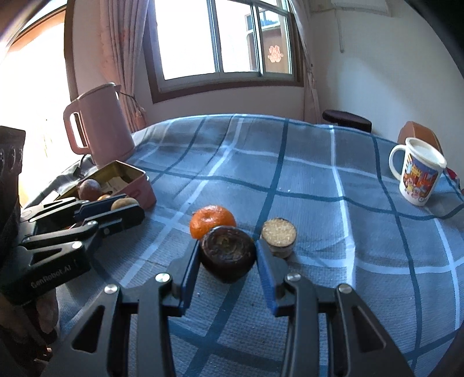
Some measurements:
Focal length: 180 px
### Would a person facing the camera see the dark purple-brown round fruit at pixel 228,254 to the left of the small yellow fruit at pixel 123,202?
Yes

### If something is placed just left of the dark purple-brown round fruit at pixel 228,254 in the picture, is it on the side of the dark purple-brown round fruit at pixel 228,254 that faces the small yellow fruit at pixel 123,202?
Yes

